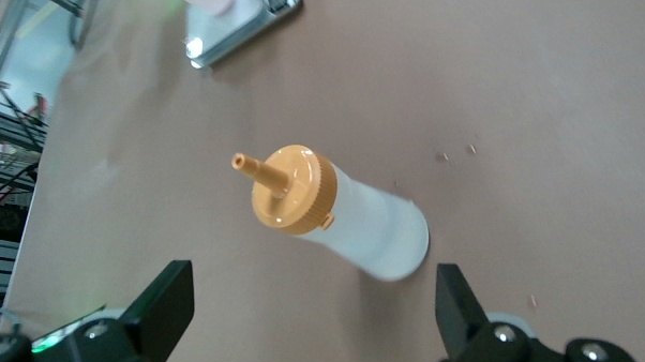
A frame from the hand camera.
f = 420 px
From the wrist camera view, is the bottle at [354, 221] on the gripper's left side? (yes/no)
No

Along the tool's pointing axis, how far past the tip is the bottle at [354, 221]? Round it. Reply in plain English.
Moving straight along its axis, the tool tip reaches the level of the bottle at [354, 221] after 10 cm.

